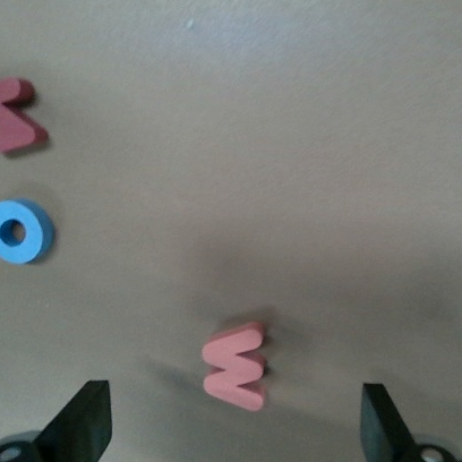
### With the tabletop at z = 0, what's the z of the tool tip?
The drop is 1.9cm.

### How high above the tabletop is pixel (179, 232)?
Its height is 0.0cm.

